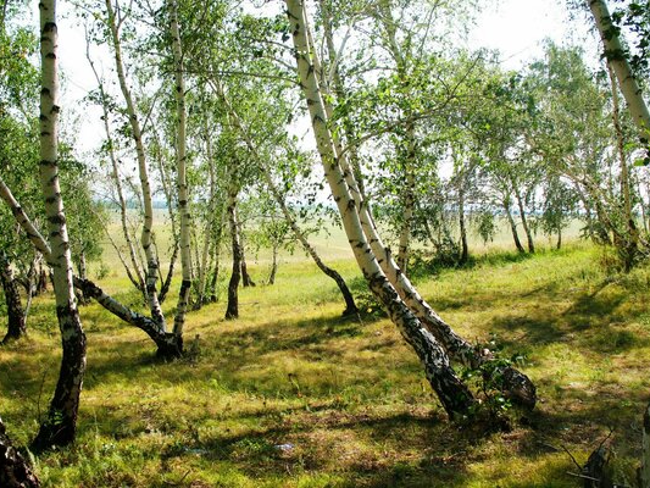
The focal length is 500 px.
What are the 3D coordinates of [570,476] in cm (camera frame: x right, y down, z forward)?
(258, 245, 534)

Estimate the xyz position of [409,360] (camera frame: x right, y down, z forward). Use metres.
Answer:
(1.94, 2.69, 11.64)

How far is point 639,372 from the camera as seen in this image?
30.7 feet

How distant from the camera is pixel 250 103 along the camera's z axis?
16.9 metres

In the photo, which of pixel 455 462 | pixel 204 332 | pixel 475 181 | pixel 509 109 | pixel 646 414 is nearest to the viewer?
pixel 646 414

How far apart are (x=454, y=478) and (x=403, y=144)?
190 inches

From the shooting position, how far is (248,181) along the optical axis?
699 inches

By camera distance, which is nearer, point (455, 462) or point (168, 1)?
point (455, 462)

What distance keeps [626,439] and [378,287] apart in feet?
12.3

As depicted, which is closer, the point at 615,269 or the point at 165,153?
the point at 615,269

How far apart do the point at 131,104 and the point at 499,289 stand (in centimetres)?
1372

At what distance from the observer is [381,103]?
699cm

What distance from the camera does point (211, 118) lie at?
23309mm

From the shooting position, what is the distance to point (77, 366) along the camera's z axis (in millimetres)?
6601

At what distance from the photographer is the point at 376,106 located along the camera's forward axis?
24.9ft

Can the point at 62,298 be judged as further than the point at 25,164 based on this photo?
No

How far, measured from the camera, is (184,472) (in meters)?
6.13

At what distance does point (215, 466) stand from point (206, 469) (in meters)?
0.11

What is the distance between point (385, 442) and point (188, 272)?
24.2 feet

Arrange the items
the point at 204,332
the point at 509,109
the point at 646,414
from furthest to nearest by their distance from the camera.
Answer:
the point at 204,332 > the point at 509,109 > the point at 646,414

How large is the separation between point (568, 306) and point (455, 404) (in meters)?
8.92

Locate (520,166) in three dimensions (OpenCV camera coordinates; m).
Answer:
(7.21, -2.86, 18.71)

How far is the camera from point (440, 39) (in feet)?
53.0
